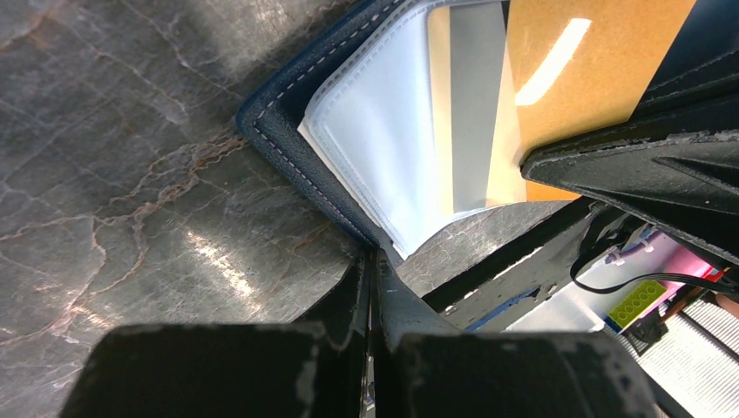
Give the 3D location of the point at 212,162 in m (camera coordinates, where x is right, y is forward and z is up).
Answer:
(-0.040, 0.091, 0.012)

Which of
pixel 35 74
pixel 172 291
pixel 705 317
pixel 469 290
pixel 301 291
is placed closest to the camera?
pixel 35 74

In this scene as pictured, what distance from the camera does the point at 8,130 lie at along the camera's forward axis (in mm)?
67

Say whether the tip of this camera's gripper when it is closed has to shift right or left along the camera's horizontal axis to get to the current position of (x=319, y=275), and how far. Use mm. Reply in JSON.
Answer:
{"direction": "left", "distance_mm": 19}

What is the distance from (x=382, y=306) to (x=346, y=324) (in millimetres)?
14

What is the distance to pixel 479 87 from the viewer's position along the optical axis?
0.342 feet

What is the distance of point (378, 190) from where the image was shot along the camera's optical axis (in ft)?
0.390

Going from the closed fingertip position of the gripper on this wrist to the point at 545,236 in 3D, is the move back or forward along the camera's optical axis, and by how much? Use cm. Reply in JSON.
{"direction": "forward", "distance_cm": 10.3}

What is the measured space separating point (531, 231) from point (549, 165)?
0.459 ft

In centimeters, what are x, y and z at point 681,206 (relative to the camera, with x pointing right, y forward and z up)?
(9.8, 12.0, 0.1)

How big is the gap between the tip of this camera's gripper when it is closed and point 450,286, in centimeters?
9.9

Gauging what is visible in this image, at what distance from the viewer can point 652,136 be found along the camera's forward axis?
0.100 m

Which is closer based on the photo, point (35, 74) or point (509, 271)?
point (35, 74)

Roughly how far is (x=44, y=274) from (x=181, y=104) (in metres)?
0.053

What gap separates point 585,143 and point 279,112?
88 mm

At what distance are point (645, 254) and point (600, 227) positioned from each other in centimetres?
19.0

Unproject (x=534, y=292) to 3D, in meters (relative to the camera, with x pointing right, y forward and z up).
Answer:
(0.127, 0.300, -0.065)

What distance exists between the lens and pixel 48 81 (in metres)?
0.065

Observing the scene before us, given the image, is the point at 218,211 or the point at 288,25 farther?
the point at 218,211

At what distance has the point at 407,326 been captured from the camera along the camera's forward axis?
0.076m

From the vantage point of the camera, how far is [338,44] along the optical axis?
8.5 centimetres

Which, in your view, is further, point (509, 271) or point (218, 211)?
point (509, 271)

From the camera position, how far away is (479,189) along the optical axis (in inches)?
5.52

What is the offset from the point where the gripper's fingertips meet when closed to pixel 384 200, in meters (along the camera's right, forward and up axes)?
(0.005, -0.025, 0.022)

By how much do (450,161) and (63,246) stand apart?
10.7 centimetres

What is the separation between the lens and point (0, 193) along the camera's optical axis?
7.2 centimetres

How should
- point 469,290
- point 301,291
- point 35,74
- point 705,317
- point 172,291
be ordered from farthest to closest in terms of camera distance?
point 705,317 > point 469,290 > point 301,291 > point 172,291 > point 35,74
